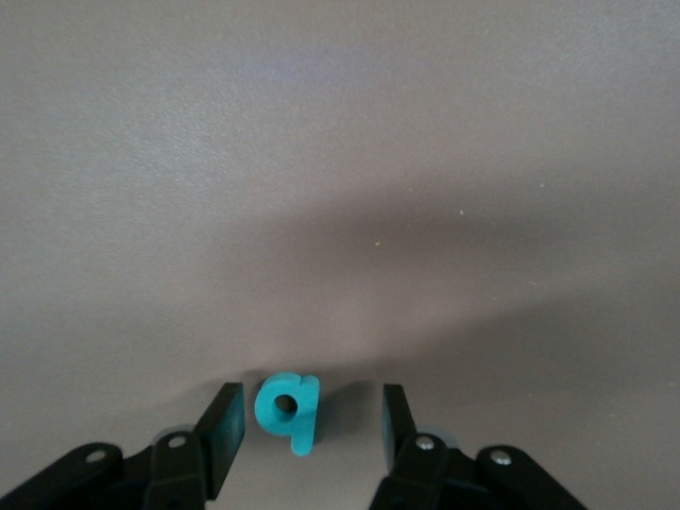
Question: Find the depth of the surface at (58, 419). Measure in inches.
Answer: 6.8 in from the camera.

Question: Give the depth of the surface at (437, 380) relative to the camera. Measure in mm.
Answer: Roughly 169 mm from the viewpoint.

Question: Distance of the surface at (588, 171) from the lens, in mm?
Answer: Around 157 mm.

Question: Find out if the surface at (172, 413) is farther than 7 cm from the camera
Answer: yes

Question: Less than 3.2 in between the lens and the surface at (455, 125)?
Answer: no

